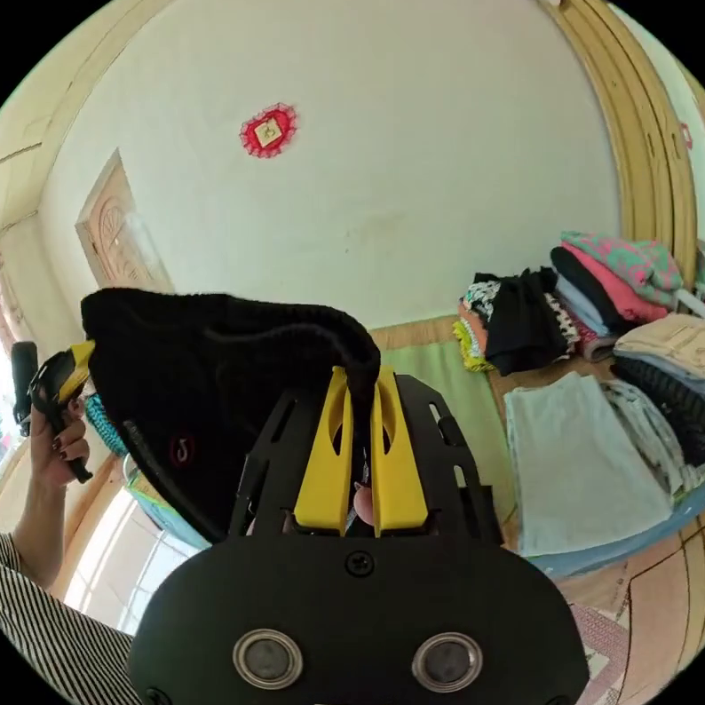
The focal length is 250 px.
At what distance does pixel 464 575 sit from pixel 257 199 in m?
1.186

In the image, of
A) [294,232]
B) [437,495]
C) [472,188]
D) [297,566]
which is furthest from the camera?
[294,232]

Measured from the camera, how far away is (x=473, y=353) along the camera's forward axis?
59.8cm

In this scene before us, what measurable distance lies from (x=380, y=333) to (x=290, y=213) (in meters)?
0.619

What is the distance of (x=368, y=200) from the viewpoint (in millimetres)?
818

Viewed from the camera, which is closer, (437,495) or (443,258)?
(437,495)

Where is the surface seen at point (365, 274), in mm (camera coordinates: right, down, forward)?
(51, -315, 980)

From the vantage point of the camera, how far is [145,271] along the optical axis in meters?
1.263

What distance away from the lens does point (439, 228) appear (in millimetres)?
807

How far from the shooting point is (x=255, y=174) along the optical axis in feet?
2.758

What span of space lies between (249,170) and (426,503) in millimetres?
1201

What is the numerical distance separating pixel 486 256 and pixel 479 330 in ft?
1.305

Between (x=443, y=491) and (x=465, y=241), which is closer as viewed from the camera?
(x=443, y=491)

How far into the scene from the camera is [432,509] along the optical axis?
5.7cm

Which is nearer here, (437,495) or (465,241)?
(437,495)

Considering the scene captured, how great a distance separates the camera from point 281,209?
0.907m

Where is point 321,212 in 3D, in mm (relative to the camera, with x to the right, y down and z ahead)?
(-120, -543, 882)

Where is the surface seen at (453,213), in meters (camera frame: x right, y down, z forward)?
(0.350, -0.497, 0.765)

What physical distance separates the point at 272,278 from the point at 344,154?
61.2 cm

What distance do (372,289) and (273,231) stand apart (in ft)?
1.604

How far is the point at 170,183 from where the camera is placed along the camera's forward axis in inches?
35.70

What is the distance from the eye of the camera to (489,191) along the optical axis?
681 millimetres

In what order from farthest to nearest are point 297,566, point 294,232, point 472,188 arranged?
point 294,232 > point 472,188 > point 297,566
